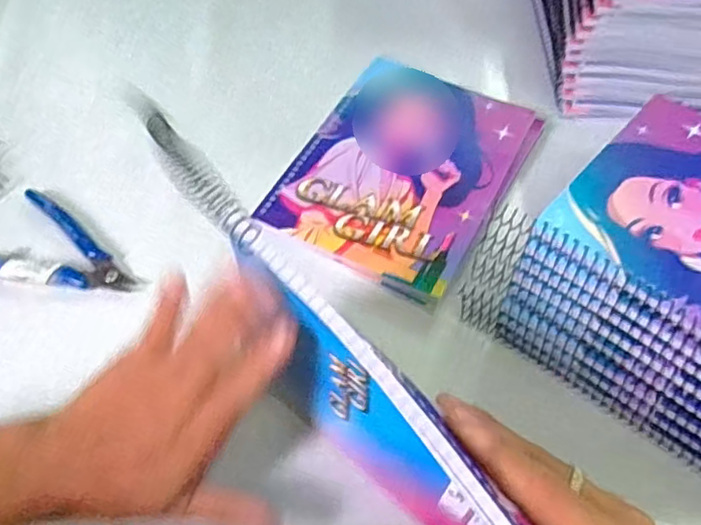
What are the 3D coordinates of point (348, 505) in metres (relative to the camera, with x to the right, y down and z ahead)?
(-0.001, 0.138, 0.348)

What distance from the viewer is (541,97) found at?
0.520m

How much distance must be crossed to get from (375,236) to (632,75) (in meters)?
0.249

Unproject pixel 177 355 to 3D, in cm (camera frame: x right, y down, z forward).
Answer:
(-8.6, 4.6, 30.8)

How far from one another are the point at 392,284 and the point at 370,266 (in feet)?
0.063

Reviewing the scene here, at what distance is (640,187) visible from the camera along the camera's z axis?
34.8 cm

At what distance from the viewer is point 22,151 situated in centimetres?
49.0

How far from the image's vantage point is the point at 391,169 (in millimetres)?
459

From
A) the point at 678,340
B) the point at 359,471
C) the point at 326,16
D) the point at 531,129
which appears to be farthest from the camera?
the point at 326,16

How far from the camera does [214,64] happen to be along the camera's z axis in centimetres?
55.8

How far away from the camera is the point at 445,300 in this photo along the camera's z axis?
404 mm

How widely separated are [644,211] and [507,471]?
189 millimetres

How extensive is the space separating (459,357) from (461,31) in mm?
338

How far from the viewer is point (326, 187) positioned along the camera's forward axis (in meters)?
0.449

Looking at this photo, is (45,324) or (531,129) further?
(531,129)

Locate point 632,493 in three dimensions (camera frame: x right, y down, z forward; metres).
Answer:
(0.161, 0.132, 0.342)

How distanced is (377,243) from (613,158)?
0.160m

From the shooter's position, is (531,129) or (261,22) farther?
(261,22)

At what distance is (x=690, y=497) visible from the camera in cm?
34.5

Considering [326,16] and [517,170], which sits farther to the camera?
[326,16]

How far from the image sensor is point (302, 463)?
0.352 metres

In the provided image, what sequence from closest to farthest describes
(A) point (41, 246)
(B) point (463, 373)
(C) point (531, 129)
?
(B) point (463, 373), (A) point (41, 246), (C) point (531, 129)

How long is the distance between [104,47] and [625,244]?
0.470 m
